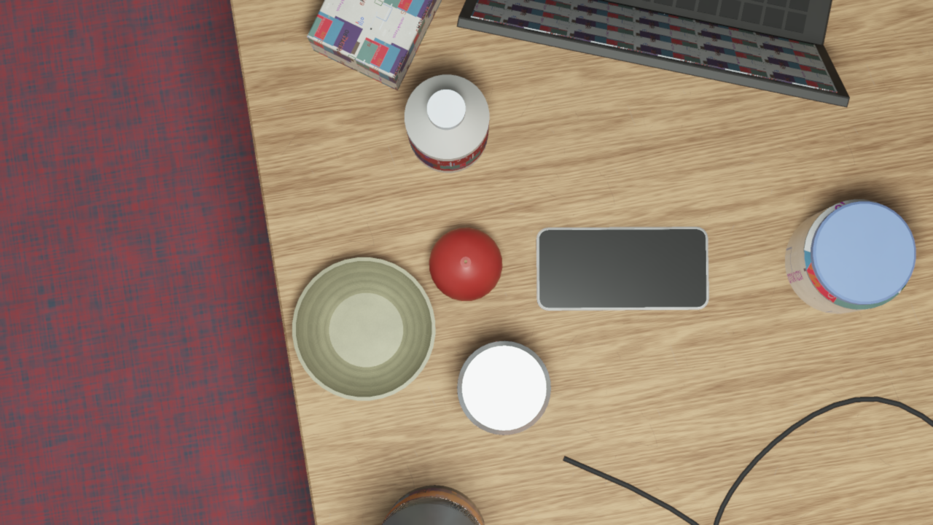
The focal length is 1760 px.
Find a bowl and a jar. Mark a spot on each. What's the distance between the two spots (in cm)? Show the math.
Bowl: at (364, 329), depth ≈ 149.1 cm
Jar: at (850, 257), depth ≈ 138.5 cm
Offset across the image ≈ 39.5 cm
Depth offset = 149.1 - 138.5 = 10.6 cm
Straight-line distance = sqrt(offset across the image^2 + depth offset^2) = sqrt(39.5^2 + 10.6^2) = 40.9 cm
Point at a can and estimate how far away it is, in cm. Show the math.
Pixel: (504, 388)
Opposite edges: (471, 354), (537, 420)
Size in pixels = sqrt((537 - 471)^2 + (420 - 354)^2) = 93 px
Actual size ≈ 7.3 cm
Distance = focal length * actual size / size in pixels = 1760 * 7.3 / 93 = 138.2 cm
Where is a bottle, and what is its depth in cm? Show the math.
Pixel: (447, 123)
Opposite edges: (405, 123), (488, 123)
Size in pixels = 488 - 405 = 83 px
Actual size ≈ 6.6 cm
Distance = focal length * actual size / size in pixels = 1760 * 6.6 / 83 = 140.0 cm
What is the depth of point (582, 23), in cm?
139.0
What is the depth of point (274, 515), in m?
2.114
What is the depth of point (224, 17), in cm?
215.5
